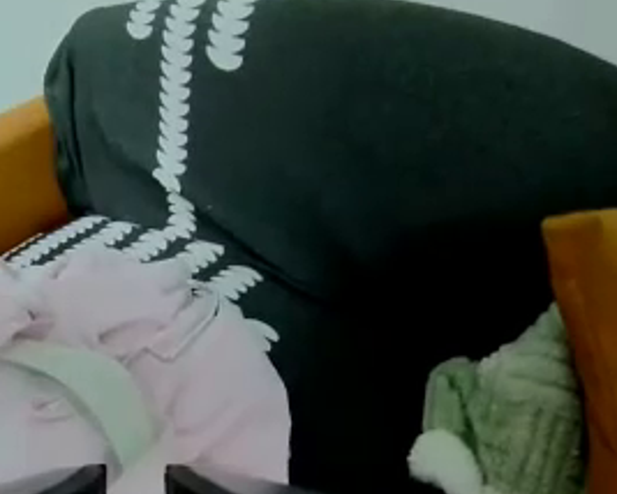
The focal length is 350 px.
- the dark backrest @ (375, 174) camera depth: 13.8in.
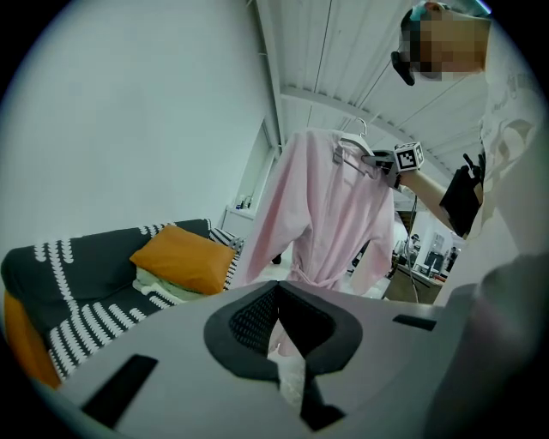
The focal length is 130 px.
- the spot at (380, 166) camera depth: 13.7in.
